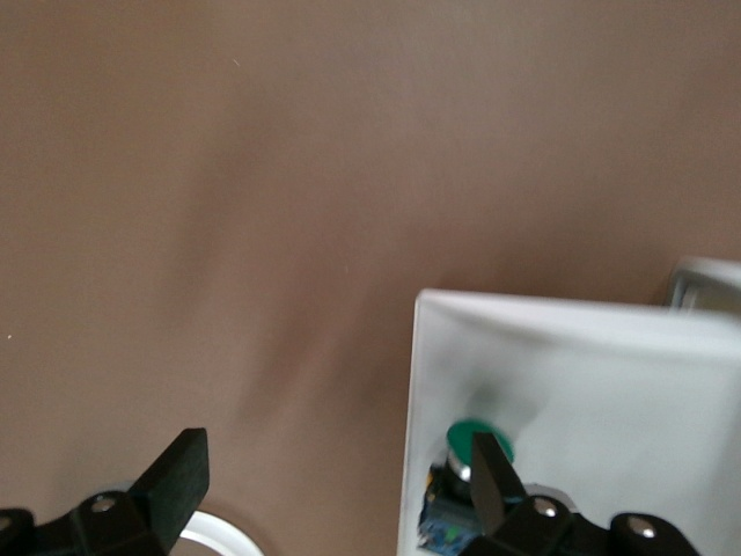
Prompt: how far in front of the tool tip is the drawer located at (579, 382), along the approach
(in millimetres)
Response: 83 millimetres along the approach axis.

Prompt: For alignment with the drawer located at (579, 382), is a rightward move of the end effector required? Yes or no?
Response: yes

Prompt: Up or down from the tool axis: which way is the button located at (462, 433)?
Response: It's down.

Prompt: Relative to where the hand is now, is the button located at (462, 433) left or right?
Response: I'm going with right.

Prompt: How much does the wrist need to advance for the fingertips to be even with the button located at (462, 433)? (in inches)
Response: Roughly 3.4 inches.

